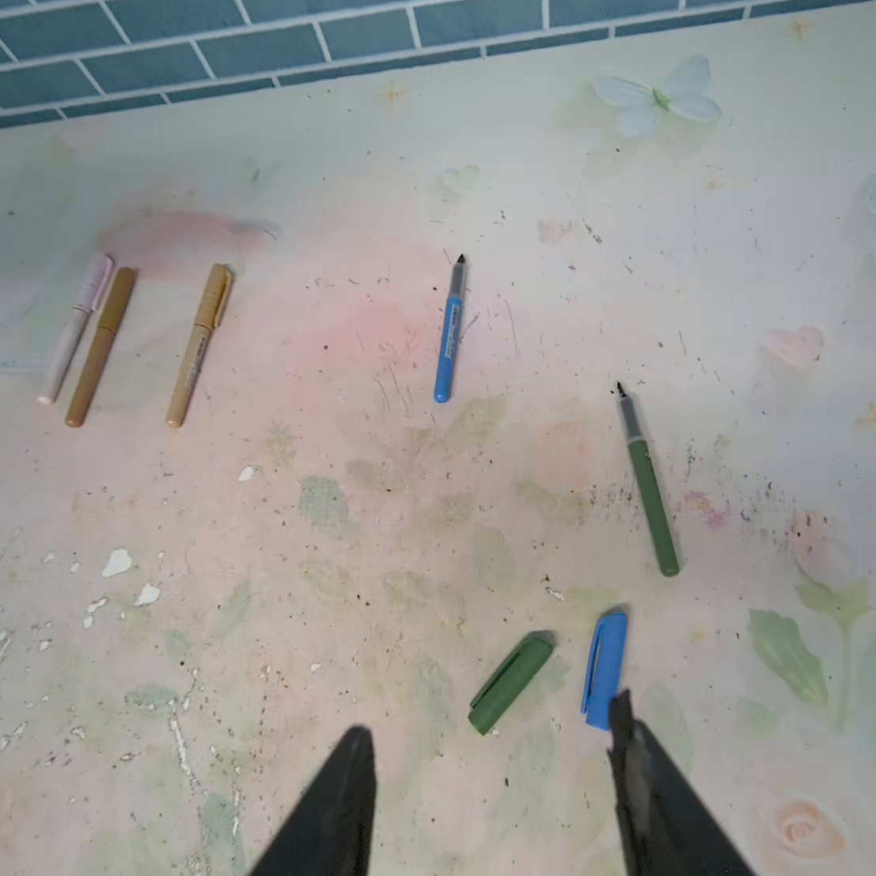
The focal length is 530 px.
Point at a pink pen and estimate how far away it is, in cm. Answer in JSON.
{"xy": [102, 263], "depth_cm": 46.9}
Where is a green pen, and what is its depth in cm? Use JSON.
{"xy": [650, 493], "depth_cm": 32.8}
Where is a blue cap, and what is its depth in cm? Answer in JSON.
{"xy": [602, 677], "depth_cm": 29.3}
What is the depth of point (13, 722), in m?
0.333
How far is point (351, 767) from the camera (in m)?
0.081
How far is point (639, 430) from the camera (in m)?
0.348
